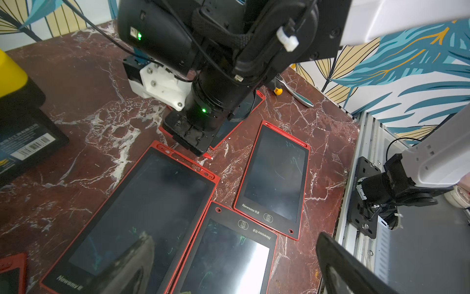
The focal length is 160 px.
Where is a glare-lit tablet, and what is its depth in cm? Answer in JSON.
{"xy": [229, 256], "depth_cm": 27.3}
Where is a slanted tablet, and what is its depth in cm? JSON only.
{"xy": [274, 168], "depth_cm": 37.4}
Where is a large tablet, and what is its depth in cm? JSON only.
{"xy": [142, 203], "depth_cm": 26.7}
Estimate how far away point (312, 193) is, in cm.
38.2
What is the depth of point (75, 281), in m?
0.209
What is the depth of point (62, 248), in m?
0.220
